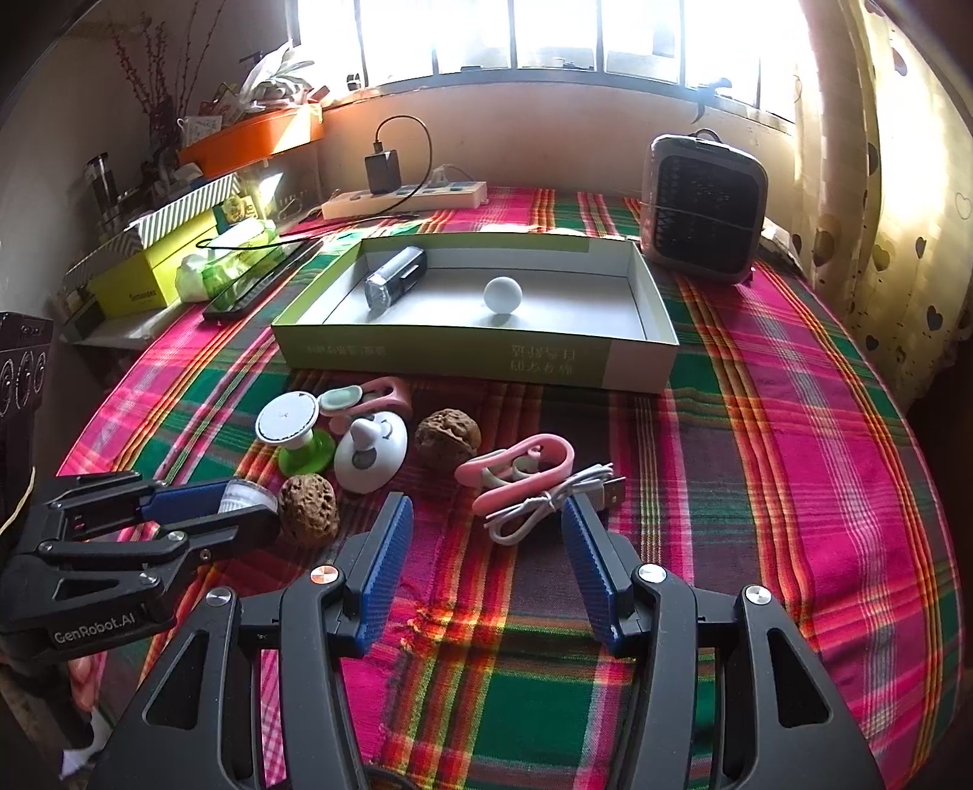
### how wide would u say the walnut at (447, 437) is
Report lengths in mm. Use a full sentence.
The real-world width of the walnut at (447, 437) is close to 29 millimeters.

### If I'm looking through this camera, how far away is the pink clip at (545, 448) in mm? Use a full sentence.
By my estimate, the pink clip at (545, 448) is 159 millimeters from the camera.

